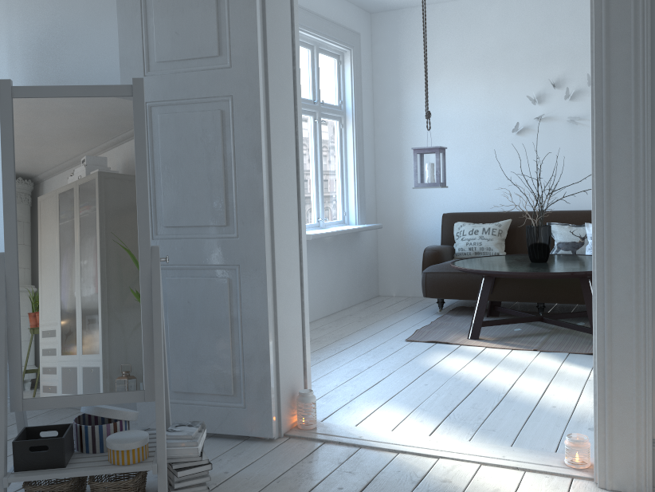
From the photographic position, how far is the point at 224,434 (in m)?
3.11

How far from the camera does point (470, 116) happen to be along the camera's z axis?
662 centimetres

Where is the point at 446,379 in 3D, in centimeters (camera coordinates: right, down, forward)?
(66, 75, 396)

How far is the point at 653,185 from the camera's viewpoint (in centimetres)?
239

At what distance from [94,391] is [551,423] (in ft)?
6.51

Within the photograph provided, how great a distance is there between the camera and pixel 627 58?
2.35 m

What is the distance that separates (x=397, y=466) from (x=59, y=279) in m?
1.44

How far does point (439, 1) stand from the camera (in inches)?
261

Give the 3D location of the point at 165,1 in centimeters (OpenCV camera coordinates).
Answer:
(-70, -105, 302)

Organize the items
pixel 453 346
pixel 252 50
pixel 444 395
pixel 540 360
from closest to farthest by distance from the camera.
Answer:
pixel 252 50 → pixel 444 395 → pixel 540 360 → pixel 453 346

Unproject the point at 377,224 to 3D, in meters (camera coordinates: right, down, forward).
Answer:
(0.46, -0.20, 6.55)

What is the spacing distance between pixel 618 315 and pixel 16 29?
319 centimetres

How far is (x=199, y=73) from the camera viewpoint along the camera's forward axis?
3000 millimetres

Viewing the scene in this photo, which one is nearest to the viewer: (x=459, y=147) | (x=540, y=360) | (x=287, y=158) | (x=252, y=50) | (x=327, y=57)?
(x=252, y=50)

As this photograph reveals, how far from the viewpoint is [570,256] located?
5567mm

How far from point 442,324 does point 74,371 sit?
353 cm

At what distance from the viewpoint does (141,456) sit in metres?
2.39

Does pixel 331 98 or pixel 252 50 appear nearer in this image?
pixel 252 50

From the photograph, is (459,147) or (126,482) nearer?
(126,482)

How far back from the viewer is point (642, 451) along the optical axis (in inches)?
95.6

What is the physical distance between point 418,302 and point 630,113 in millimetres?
4424

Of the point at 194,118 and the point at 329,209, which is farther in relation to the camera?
the point at 329,209

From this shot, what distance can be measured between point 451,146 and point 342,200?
1.19 metres
